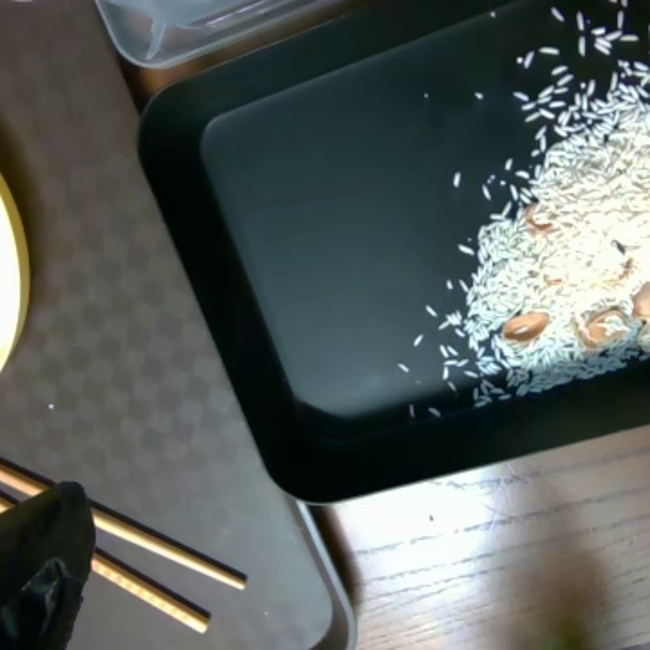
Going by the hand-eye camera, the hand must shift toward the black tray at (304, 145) up.
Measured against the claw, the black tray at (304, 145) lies left.
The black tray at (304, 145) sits 260 mm from the camera.
